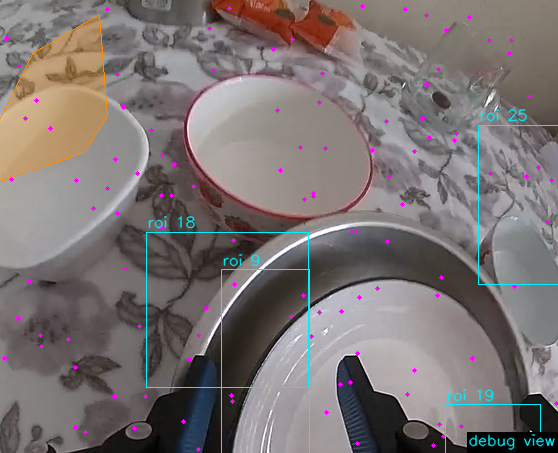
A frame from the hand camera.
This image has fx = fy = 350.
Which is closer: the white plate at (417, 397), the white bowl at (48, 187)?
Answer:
The white plate is in front.
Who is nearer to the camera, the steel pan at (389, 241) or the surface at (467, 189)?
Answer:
The steel pan at (389, 241).
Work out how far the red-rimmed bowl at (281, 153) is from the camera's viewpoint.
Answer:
Roughly 0.269 m from the viewpoint.
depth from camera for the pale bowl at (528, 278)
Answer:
0.262 m, roughly.
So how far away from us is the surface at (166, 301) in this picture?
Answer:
0.194 m from the camera.
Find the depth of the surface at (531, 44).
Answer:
Its depth is about 0.439 m.
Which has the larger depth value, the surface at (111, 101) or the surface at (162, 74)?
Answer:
That would be the surface at (162, 74).
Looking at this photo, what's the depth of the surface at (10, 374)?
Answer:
It's 0.143 m away.
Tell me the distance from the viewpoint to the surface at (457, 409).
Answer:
I'd estimate 0.168 m.
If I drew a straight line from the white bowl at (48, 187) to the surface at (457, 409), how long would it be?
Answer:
About 0.303 m.
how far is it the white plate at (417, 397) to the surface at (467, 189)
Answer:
Best guess: 0.248 m.
